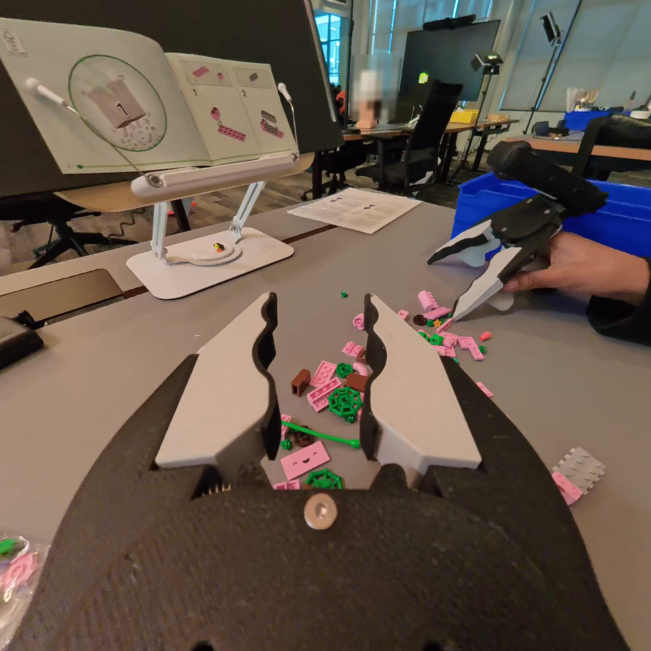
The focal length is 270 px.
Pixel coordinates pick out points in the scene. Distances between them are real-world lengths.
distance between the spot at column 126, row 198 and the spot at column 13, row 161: 2.8 in
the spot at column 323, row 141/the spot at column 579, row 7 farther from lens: the spot at column 579, row 7
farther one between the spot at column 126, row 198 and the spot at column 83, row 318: the spot at column 83, row 318
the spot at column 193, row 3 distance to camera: 11.0 in
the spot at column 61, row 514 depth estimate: 6.7 in
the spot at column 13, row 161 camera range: 8.0 in
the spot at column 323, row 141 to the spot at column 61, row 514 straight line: 19.9 in
